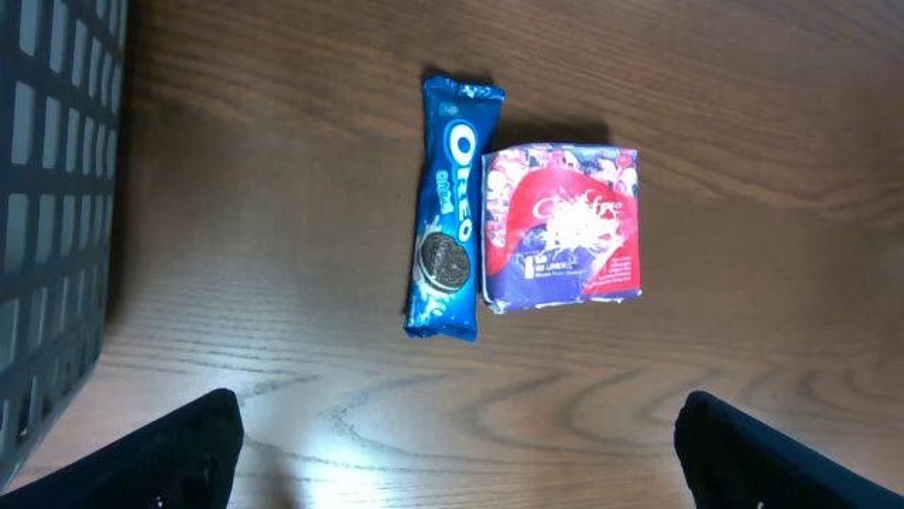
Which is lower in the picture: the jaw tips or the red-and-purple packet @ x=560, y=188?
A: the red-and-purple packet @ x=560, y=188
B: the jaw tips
B

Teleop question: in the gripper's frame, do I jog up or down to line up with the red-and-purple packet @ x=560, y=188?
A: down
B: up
A

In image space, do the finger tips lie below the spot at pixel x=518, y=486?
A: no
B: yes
A

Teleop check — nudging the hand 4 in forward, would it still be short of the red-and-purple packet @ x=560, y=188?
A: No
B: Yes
B

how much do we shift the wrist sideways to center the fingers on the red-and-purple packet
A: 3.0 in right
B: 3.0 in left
A

